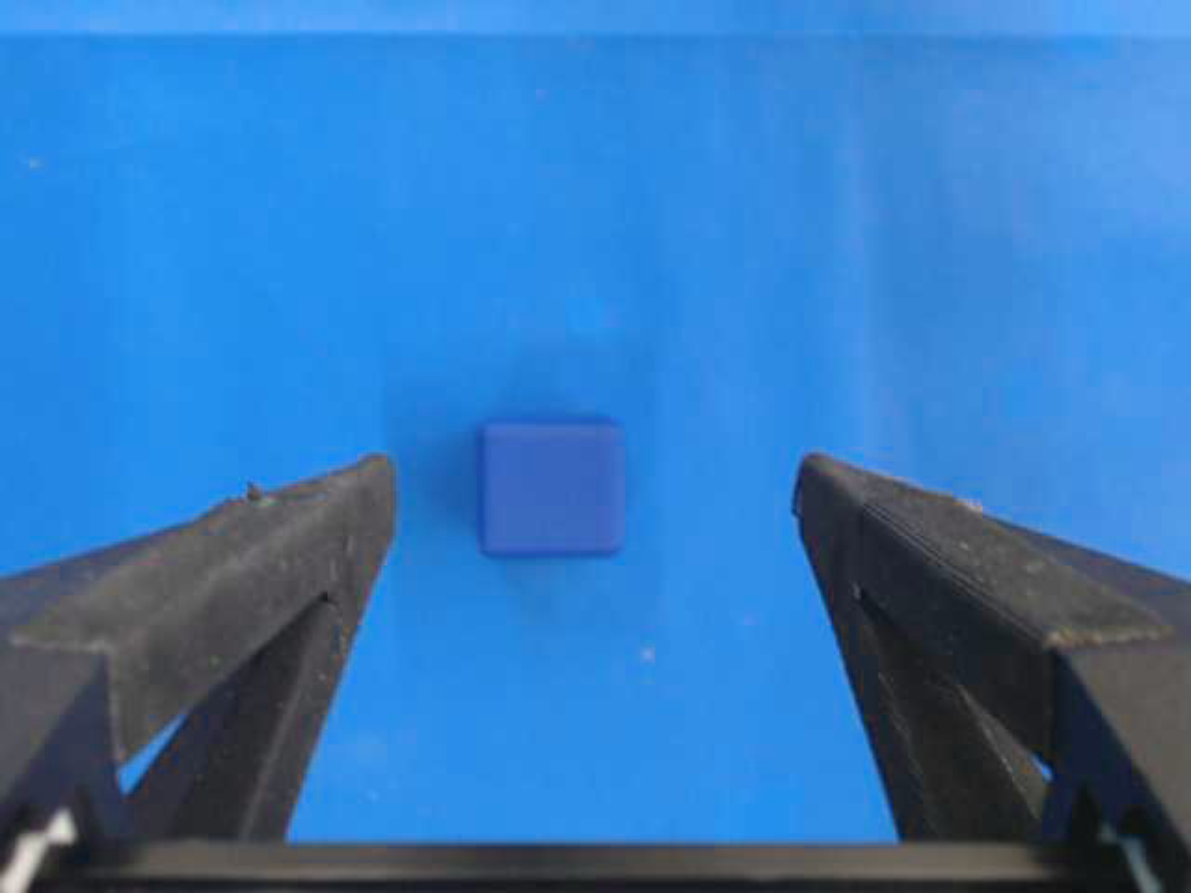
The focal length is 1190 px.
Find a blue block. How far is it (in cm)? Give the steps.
Position in the image: (553, 484)
Endpoints: (479, 487), (624, 487)
Apparent span = 624 - 479 = 145 px
Actual span ≈ 3.8 cm
Depth = focal length × actual span / apparent span = 1190 × 3.8 / 145 = 31.2 cm
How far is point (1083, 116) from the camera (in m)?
0.358
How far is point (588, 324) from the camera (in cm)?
35.6
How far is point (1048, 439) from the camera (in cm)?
36.3
